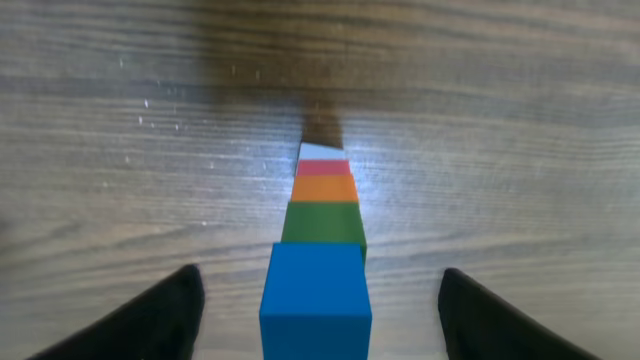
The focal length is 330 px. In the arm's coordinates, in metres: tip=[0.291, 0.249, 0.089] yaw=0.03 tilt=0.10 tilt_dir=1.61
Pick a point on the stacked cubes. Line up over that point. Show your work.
Stacked cubes: pixel (320, 230)
Spot straight below the gripper: (319, 284)
Gap right in the picture ≈ 0.000 m
Gap up in the picture ≈ 0.013 m
Picture right, in the arm's axes = (cos(yaw), sin(yaw)) = (cos(0.03), sin(0.03)) = (1.000, 0.030)
Picture up, in the arm's axes = (-sin(yaw), cos(yaw)) = (-0.030, 1.000)
Move = gap right × picture right + gap up × picture up = 0.000 × (1.000, 0.030) + 0.013 × (-0.030, 1.000) = (0.000, 0.013) m
Target = tip + move = (0.291, 0.249) + (0.000, 0.013) = (0.291, 0.262) m
Distance to move = √(0.000² + 0.013²) = 0.013 m
Lined up already (within 0.02 m)? 0.013 < 0.02, so yes
